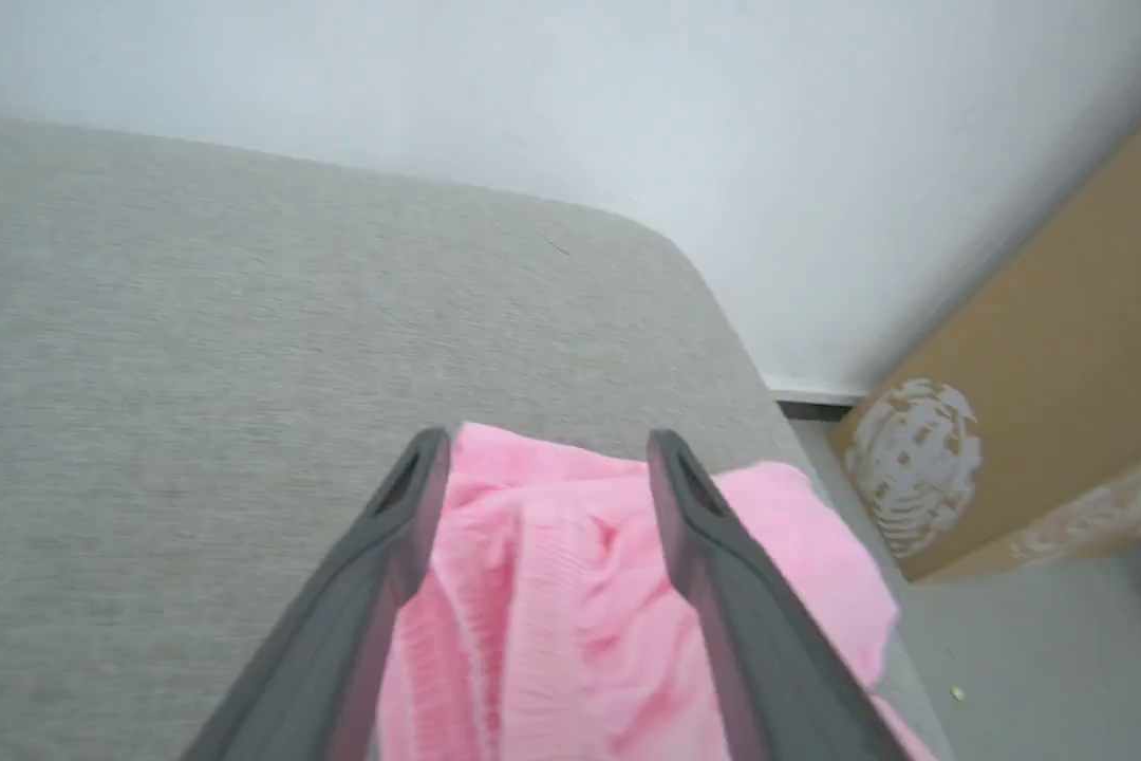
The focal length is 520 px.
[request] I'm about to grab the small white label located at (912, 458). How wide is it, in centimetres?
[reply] 19.0 centimetres
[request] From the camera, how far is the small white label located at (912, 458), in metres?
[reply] 0.738 metres
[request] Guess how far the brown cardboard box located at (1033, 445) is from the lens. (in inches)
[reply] 23.4 inches
